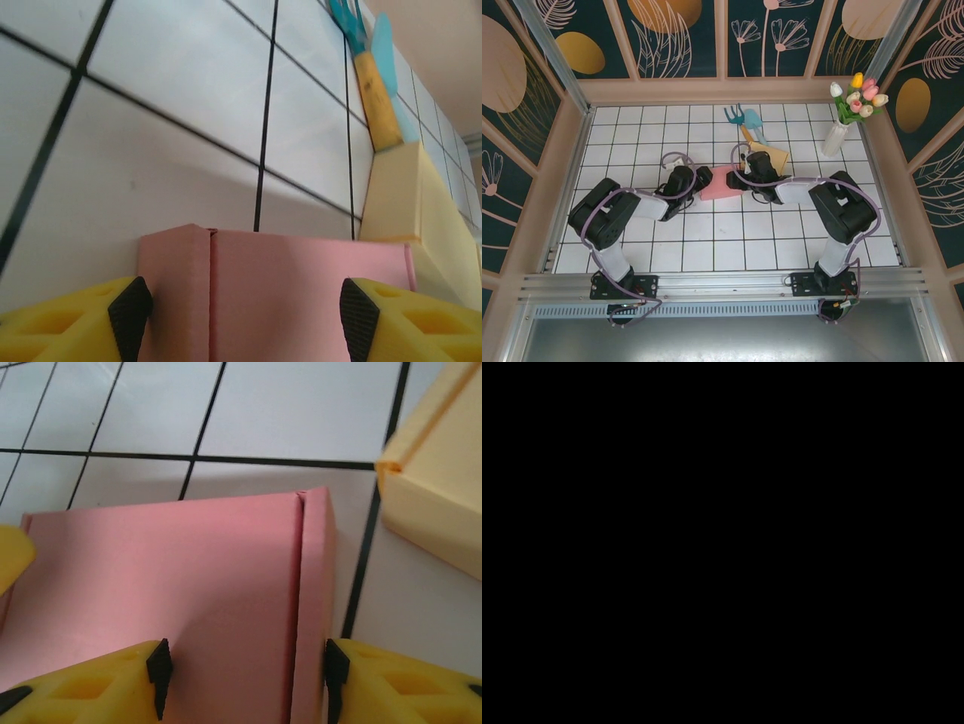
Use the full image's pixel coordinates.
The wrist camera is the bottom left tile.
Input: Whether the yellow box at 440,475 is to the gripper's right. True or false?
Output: True.
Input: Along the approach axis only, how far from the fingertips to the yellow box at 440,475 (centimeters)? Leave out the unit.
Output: 0.5
